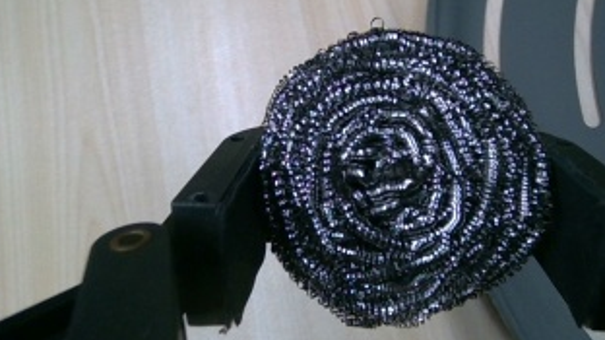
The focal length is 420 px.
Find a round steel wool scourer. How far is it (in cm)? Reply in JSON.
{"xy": [406, 158], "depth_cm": 6.5}
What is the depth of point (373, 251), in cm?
6.4
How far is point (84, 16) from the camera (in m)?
0.219
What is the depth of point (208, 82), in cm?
20.6
